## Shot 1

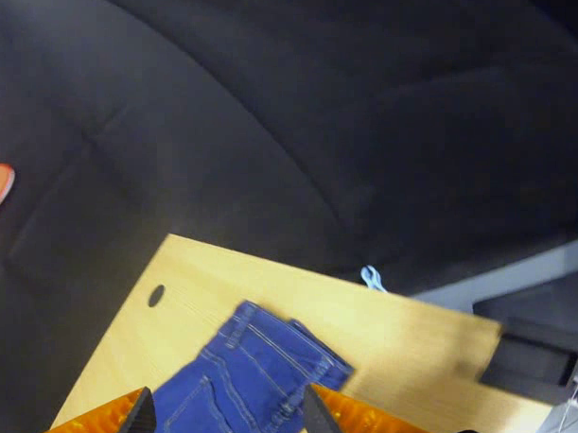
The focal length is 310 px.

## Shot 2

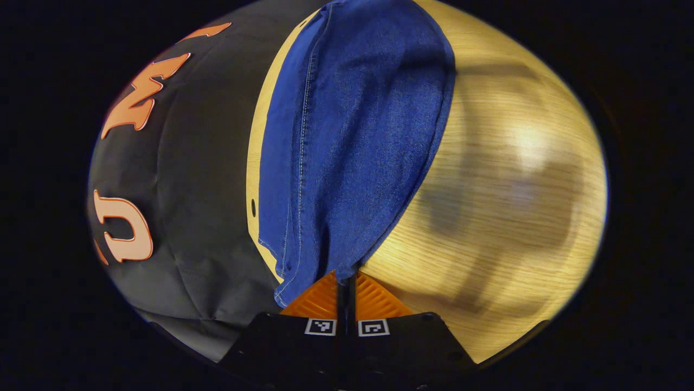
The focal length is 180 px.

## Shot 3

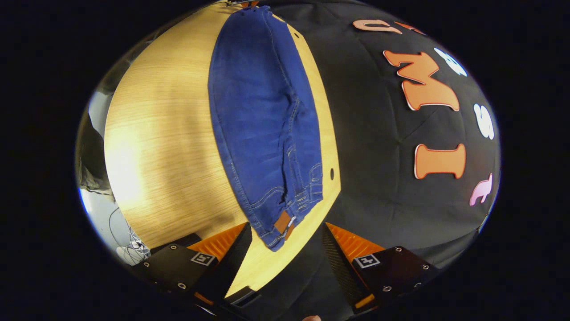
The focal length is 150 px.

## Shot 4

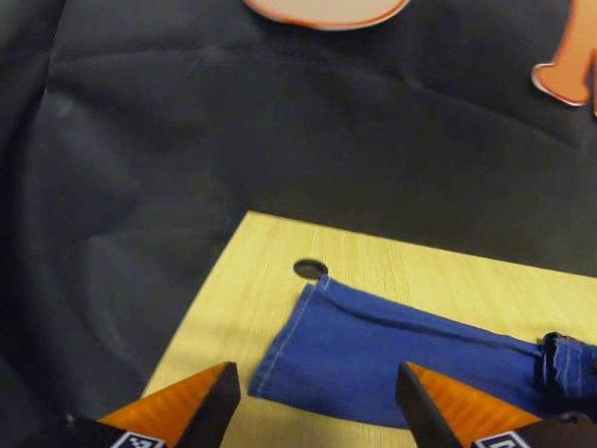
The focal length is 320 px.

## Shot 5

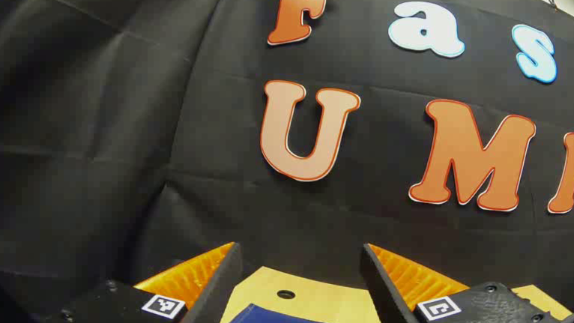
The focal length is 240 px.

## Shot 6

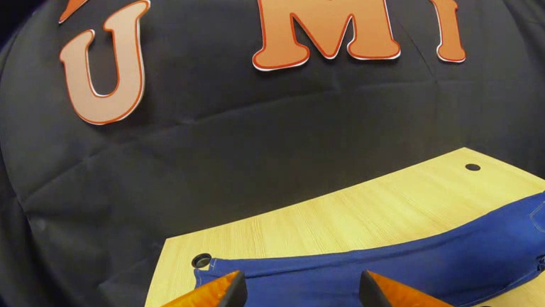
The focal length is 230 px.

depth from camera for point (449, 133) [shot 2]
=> 7.7 cm.
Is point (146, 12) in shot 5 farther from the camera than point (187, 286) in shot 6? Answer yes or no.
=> Yes.
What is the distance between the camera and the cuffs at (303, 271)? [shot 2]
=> 19.4 cm.
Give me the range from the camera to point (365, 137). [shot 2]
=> 11.4 cm.
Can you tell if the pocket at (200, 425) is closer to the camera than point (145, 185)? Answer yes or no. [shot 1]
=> Yes.
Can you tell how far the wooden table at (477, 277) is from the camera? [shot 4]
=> 51.3 cm.
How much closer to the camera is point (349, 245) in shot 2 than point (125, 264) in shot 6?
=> 37.1 cm.
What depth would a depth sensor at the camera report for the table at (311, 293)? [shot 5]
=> 64.6 cm.
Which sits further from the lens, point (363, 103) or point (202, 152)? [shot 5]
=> Point (202, 152).
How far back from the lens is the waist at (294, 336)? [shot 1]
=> 26.2 cm.
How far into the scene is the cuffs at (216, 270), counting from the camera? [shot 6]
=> 41.4 cm.
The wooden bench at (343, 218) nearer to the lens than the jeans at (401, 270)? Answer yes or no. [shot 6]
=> No.
